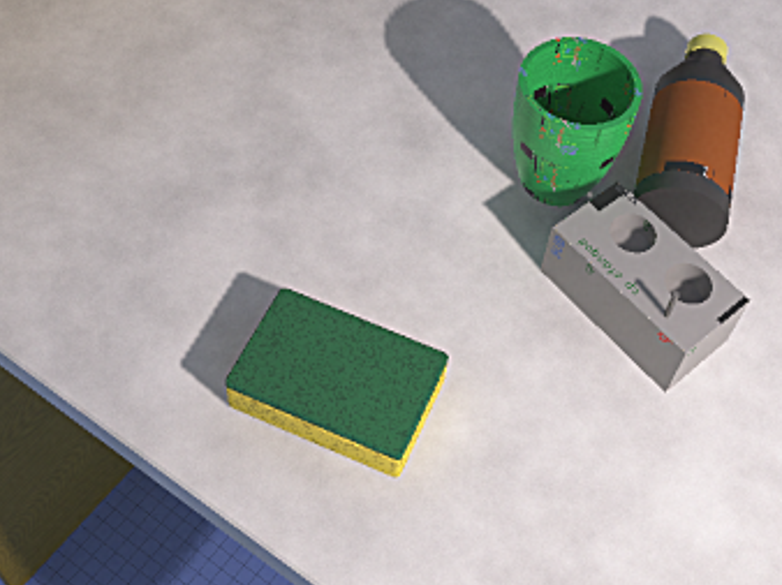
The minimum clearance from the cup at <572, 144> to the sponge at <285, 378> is 14.4 centimetres.
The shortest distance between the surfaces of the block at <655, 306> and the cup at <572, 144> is 1.3 centimetres.
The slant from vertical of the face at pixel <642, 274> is 90 deg.
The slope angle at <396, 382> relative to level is 0 deg.
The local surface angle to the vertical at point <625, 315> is 1 deg.
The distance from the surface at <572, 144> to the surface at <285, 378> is 22.7 centimetres.
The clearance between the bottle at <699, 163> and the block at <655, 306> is 0.5 centimetres.
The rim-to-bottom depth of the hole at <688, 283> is 2.1 centimetres.
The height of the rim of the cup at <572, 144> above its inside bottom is 9.5 centimetres.
